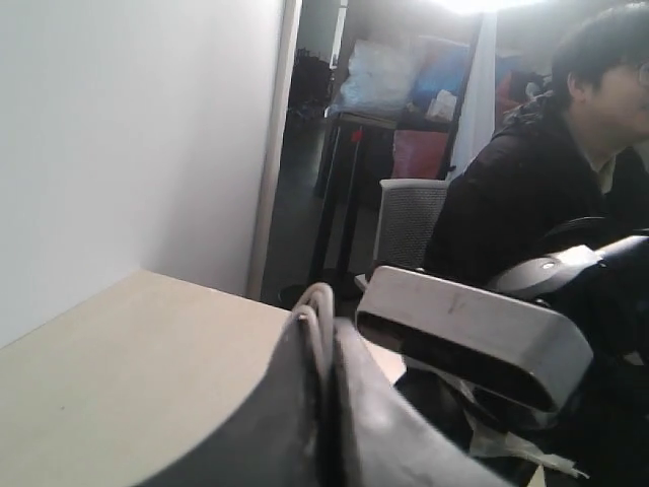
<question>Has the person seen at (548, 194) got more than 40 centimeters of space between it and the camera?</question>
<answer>Yes</answer>
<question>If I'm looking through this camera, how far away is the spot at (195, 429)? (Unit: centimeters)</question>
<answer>The depth is 58.7 centimeters.</answer>
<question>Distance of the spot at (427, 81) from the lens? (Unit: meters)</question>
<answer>I'd say 3.368 meters.</answer>
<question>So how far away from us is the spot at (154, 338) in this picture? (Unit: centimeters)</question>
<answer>It's roughly 75.1 centimeters from the lens.</answer>
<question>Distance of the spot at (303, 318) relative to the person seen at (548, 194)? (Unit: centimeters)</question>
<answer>Estimated: 76.7 centimeters.</answer>
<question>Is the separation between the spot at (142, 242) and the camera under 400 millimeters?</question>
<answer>No</answer>
